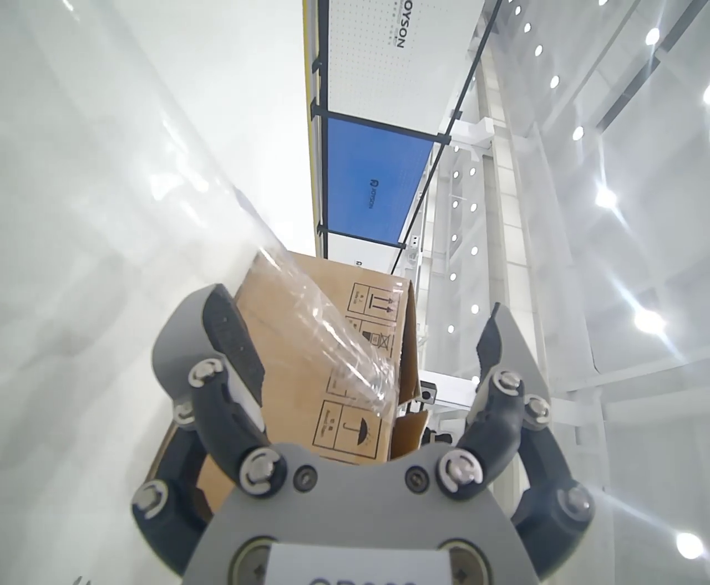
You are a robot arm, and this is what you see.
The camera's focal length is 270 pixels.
For this image, is the camera closer to point (135,352) or not, when compared with point (357,350)?
Answer: Yes
What's the distance to point (133,489) from the camera position (centimetres)? Leave out the unit.
Answer: 15.8
quick check: point (380,168) or point (235,245) closer to cam?
Answer: point (235,245)
Straight-line distance, point (133,489) to point (576,261) (centimetres)? Leave out the unit.
Answer: 631.6
Distance of point (576,261) from the lens (centimetres)? Leave out the unit.
Answer: 484.3
What's the as-the-crow-flies distance from point (135,352) to point (117,87) (centimetres)? Leave out the unit.
Answer: 13.0
From where this photo was taken, how far away is point (117,87) (centimetres)? Leave out the unit.
Answer: 10.1
